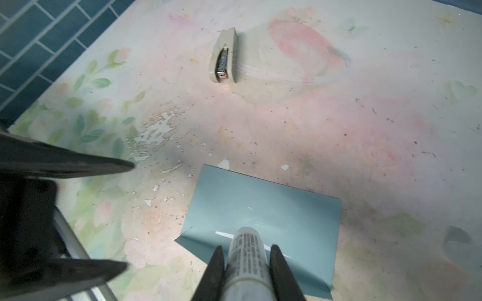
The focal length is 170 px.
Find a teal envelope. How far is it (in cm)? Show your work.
Location: (293, 216)
Edges: (188, 210), (336, 250)
Size in pixels = sqrt((336 - 188)^2 + (250 - 210)^2) = 153 px
Actual size: about 22.1 cm
Depth = focal length * actual size / size in pixels = 170 * 22.1 / 153 = 24.6 cm
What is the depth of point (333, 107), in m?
0.29
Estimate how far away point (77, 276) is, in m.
0.10
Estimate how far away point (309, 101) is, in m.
0.30
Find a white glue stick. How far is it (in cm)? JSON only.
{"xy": [248, 285], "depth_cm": 6.2}
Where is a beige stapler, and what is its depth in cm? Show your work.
Location: (223, 59)
Edges: (221, 78), (224, 30)
Size in pixels = sqrt((224 - 221)^2 + (78 - 30)^2) = 48 px
Actual size: about 9.6 cm
Depth = focal length * actual size / size in pixels = 170 * 9.6 / 48 = 34.0 cm
